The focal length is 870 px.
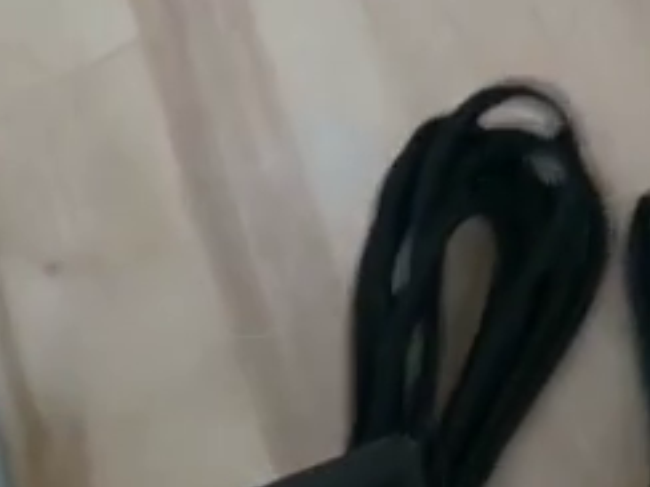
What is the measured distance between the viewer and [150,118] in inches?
8.88

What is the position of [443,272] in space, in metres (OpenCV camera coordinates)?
(0.024, 0.006, 0.169)

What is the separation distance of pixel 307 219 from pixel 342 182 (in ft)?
0.037

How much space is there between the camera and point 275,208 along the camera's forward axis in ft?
0.664

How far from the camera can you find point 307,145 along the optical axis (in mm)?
205

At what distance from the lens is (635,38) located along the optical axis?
0.618ft

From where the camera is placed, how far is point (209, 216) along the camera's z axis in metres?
0.209

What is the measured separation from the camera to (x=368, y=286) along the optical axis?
0.165 m

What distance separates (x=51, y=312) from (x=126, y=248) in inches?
0.91

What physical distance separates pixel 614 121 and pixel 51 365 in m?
0.140

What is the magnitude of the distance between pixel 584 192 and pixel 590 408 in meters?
0.041

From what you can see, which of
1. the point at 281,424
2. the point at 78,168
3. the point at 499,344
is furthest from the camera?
the point at 78,168

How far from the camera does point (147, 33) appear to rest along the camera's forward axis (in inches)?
9.25

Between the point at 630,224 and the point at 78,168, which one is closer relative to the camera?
the point at 630,224

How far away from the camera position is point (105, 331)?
8.21 inches

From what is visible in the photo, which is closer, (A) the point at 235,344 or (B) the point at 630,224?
(B) the point at 630,224

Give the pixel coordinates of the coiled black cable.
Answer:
(483, 283)

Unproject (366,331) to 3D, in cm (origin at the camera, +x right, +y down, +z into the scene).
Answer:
(0.8, 1.7, 16.3)
